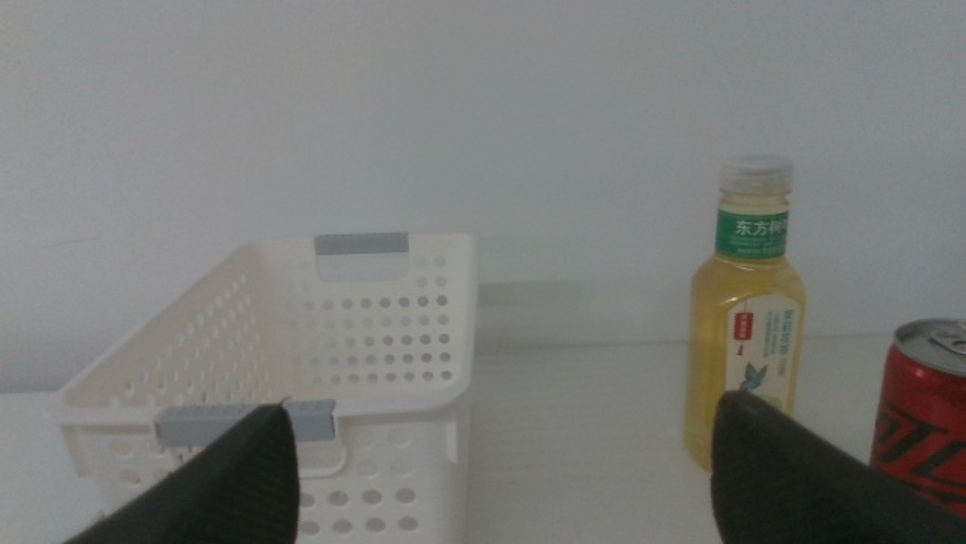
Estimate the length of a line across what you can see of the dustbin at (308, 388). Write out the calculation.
Real size ≈ 18.0 cm
Edge pixels: (64, 388), (468, 388)
Size in the image = 468 − 64 = 404 px
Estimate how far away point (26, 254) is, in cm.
61.5
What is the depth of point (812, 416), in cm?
52.1
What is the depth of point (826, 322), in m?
0.65
